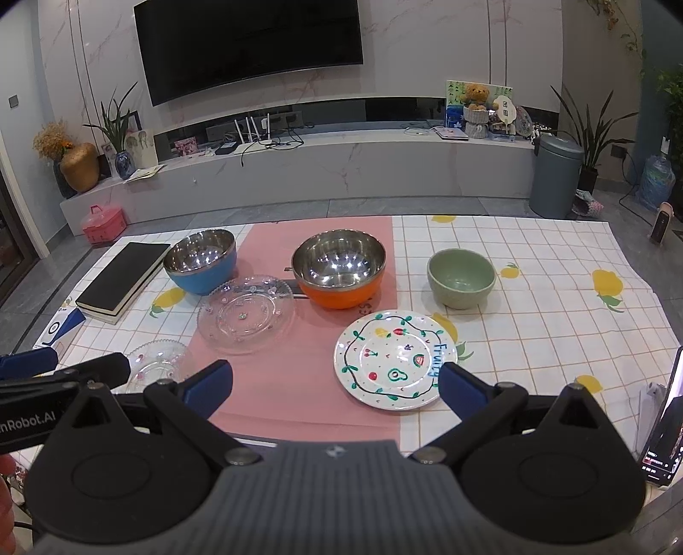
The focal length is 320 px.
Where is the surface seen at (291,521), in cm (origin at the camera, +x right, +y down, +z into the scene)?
(-0.7, 3.5, 3.8)

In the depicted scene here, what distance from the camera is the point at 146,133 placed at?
1.503m

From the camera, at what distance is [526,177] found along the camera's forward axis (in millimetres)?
1356

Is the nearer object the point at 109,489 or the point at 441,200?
the point at 109,489

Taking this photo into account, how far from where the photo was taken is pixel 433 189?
4.833 feet

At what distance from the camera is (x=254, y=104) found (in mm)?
1457

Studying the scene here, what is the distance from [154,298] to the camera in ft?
1.595

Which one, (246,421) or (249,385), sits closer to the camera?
(246,421)

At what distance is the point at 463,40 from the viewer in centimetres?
114.3

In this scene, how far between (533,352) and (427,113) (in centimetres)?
153.7

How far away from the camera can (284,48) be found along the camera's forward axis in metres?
1.177

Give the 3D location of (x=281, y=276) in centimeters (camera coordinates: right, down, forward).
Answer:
(-8.9, -1.6, 49.5)

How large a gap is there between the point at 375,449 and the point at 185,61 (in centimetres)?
181.5

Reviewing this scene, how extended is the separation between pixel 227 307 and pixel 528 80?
1.810 m

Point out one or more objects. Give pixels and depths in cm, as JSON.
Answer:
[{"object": "painted plate", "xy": [395, 359], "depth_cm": 35.2}, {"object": "green bowl", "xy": [461, 278], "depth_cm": 42.5}]

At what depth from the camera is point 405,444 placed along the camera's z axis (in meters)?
0.280

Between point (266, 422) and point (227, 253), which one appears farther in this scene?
point (227, 253)

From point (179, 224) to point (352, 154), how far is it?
100.3 cm
